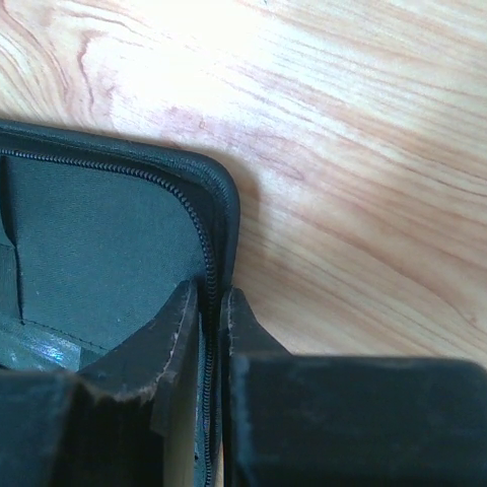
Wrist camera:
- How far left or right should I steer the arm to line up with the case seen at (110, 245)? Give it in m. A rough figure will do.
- left: 0.04 meters
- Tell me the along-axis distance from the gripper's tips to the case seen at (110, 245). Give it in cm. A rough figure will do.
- 2 centimeters
